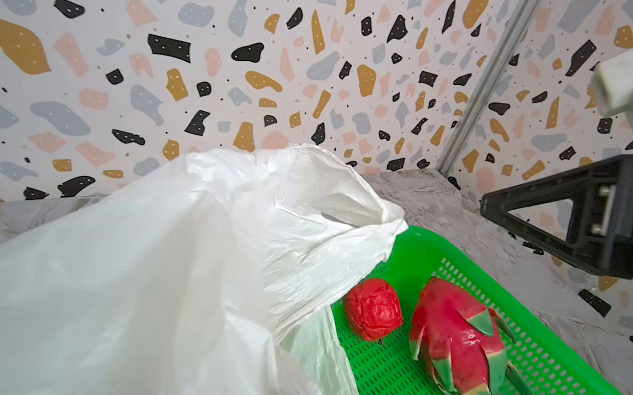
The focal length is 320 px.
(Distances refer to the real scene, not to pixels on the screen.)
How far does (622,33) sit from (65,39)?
2.821 ft

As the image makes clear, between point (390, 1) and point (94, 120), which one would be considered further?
point (390, 1)

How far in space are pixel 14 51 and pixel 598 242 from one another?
57.5 centimetres

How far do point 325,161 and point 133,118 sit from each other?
392 millimetres

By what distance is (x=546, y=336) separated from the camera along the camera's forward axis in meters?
0.34

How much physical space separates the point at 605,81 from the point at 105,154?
0.57m

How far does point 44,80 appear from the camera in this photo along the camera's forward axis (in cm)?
41.6

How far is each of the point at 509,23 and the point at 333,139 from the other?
1.480 ft

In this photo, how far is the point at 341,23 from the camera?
0.56 meters

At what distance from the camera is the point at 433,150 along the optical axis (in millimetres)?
857

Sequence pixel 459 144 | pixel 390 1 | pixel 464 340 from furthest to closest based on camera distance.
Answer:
pixel 459 144, pixel 390 1, pixel 464 340

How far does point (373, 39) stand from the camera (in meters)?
0.60

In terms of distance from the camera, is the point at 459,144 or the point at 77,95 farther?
the point at 459,144

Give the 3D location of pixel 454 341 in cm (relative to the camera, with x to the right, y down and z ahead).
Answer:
(14.7, 14.4, 32.0)

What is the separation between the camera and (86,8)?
1.321ft

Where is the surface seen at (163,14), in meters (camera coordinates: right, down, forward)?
(-0.194, -0.212, 0.440)

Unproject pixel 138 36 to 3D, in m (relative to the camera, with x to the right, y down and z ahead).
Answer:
(-0.227, -0.188, 0.440)

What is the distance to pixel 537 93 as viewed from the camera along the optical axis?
2.329 ft

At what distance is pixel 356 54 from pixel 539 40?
1.359 ft

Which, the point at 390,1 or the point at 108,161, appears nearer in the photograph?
the point at 108,161

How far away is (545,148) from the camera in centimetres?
69.6

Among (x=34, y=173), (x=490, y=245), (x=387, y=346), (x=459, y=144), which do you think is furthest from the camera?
(x=459, y=144)

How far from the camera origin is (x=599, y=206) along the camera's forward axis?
0.19m
